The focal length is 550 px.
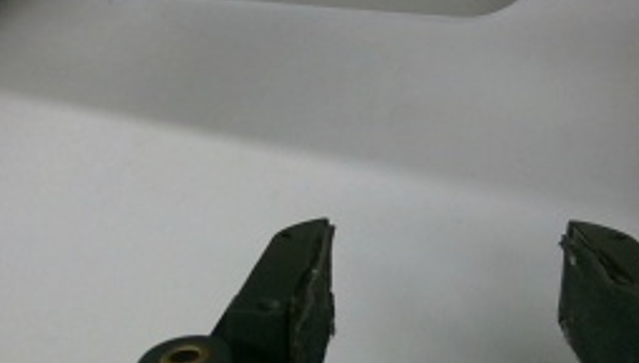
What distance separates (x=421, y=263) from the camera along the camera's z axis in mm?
155

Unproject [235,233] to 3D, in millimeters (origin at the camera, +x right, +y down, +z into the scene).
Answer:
(-27, 17, 185)

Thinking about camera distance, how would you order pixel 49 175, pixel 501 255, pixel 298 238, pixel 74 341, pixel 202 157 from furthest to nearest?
pixel 49 175 > pixel 202 157 > pixel 74 341 > pixel 501 255 > pixel 298 238

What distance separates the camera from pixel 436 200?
166mm

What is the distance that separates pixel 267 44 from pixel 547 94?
0.118 metres

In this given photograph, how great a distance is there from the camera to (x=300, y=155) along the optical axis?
0.196m

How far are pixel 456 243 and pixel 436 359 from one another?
35mm

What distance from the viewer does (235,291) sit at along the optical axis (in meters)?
0.171

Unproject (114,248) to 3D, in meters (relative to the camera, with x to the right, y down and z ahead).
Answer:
(-0.069, 0.023, 0.198)

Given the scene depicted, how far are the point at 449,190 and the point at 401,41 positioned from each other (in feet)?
0.245

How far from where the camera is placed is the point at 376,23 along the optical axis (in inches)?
8.88

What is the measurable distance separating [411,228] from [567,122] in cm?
6.1

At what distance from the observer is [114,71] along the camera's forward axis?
0.261 metres

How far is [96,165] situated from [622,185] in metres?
0.191

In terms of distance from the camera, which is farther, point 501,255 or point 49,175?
point 49,175

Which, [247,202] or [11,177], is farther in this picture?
[11,177]

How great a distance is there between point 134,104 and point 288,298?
0.188 m

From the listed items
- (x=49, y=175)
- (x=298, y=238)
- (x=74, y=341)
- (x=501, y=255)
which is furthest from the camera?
(x=49, y=175)

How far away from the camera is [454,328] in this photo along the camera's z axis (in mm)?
140

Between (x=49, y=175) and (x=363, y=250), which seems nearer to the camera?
(x=363, y=250)

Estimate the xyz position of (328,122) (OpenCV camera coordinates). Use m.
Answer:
(0.004, -0.021, 0.201)

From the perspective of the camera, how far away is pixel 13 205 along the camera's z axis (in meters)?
0.229

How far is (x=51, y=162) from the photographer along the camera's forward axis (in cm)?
23.7
